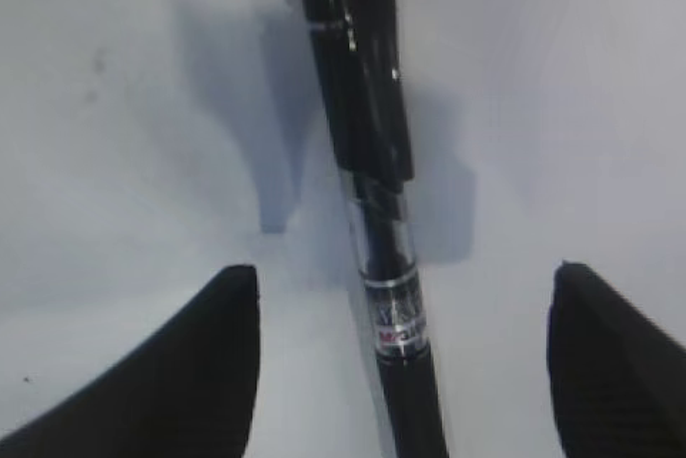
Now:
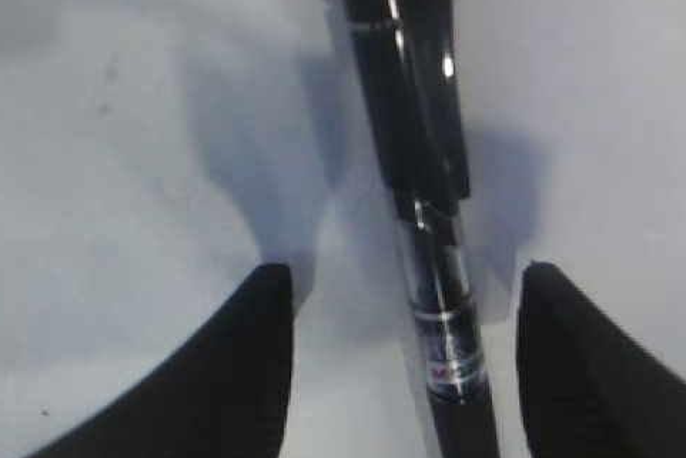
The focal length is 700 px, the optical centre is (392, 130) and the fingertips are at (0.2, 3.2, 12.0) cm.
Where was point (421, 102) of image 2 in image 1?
[370, 94]
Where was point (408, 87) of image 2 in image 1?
[359, 82]
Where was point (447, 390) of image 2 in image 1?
[392, 352]
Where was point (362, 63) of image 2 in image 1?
[320, 59]
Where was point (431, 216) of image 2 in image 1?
[379, 193]
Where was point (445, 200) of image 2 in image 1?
[391, 180]
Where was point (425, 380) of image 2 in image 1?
[373, 342]
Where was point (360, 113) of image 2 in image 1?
[318, 105]
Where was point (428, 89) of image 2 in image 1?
[376, 83]
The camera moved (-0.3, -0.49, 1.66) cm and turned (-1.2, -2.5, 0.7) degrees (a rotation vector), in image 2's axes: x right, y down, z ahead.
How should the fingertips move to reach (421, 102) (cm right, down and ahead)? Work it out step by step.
In image 1: (370, 94)
Lens distortion: small
With the camera's turn undone = (370, 94) rotated by (1.2, 2.5, -0.7) degrees = (400, 79)
Disparity in y = 79 - 102 = -23 px
Pixels from centre = 79 - 130 = -51 px
Depth = (focal length × move down - pixels from centre × move ahead) / disparity = (700 × (-0.49) - (-51) × 1.66) / (-23) = (-343 - (-84.66)) / (-23) = -258.34 / (-23) = 11.2 cm
Right of the camera = (x - centre x) × depth / focal length = (421 - 392) × 11.2 / 700 = 0.5 cm
Down from the camera = (y - centre y) × depth / focal length = (102 - 130) × 11.2 / 700 = -0.4 cm
Offset = (right, down, depth) - fingertips = (0.5, -0.4, 11.2) - (0.2, 3.2, 12.0) = (0.3, -3.6, -0.8) cm
Is that point where the fingertips would close? no
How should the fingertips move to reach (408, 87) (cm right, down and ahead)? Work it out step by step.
In image 1: (359, 82)
Lens distortion: small, but the parallax is too slight for a reliable depth
Depth ≈ 10.4 cm
Right of the camera = (x - centre x) × depth / focal length = (408 - 392) × 10.4 / 700 = 0.2 cm
Down from the camera = (y - centre y) × depth / focal length = (87 - 130) × 10.4 / 700 = -0.6 cm
Offset = (right, down, depth) - fingertips = (0.2, -0.6, 10.4) - (0.2, 3.2, 12.0) = (0.0, -3.8, -1.6) cm
Is that point where the fingertips would close? no
